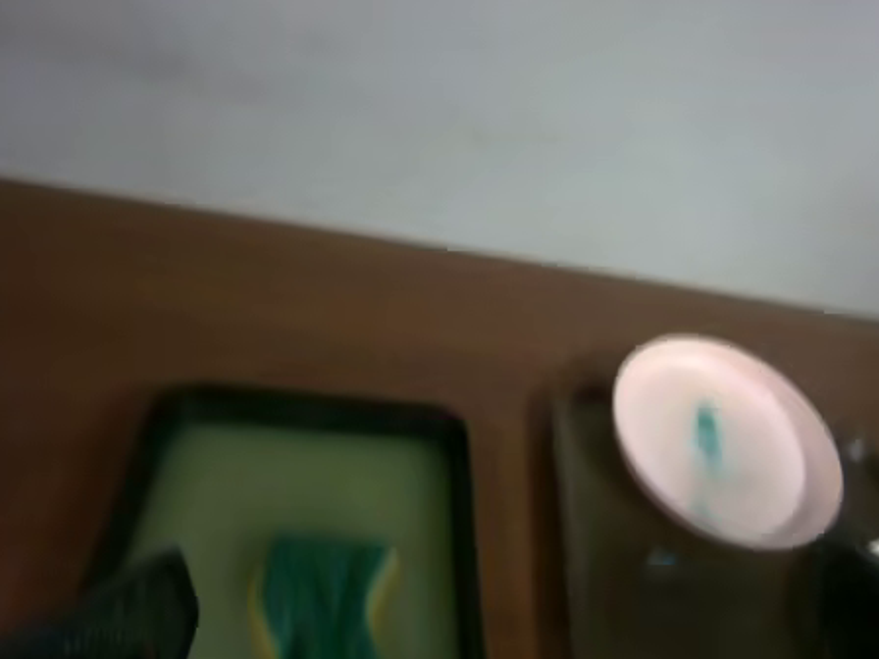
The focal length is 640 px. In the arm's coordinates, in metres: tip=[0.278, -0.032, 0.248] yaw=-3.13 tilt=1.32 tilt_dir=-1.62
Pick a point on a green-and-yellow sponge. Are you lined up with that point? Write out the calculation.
Green-and-yellow sponge: at (324, 577)
Going straight down, the gripper lands: below the image
Gap right in the image: about -0.039 m
Gap up in the image: about 0.120 m
Image right, in the arm's axes = (cos(yaw), sin(yaw)) = (cos(-3.13), sin(-3.13)) = (-1.000, -0.012)
Image up, in the arm's axes = (-sin(yaw), cos(yaw)) = (0.012, -1.000)
Move = gap right * image right + gap up * image up = -0.039 * (-1.000, -0.012) + 0.120 * (0.012, -1.000) = (0.040, -0.120) m
Target = tip + move = (0.278, -0.032) + (0.040, -0.120) = (0.318, -0.152) m
Length of the move = sqrt(0.040^2 + (-0.120)^2) = 0.126 m
Lined up (within 0.02 m)? 0.126 >= 0.02, so no
